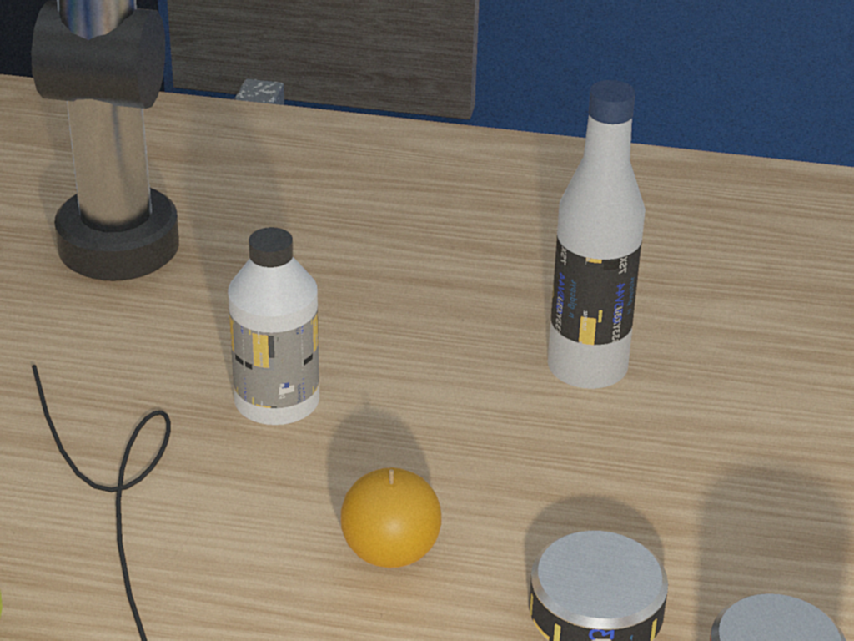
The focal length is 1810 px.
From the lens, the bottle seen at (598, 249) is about 1.3 meters away.
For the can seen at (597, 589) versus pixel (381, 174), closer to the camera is the can seen at (597, 589).
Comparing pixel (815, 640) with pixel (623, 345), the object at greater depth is pixel (623, 345).
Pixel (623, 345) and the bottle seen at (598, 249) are 0.1 meters apart.
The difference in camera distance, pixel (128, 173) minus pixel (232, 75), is -1.8 meters.
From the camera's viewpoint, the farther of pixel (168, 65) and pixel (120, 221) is pixel (168, 65).
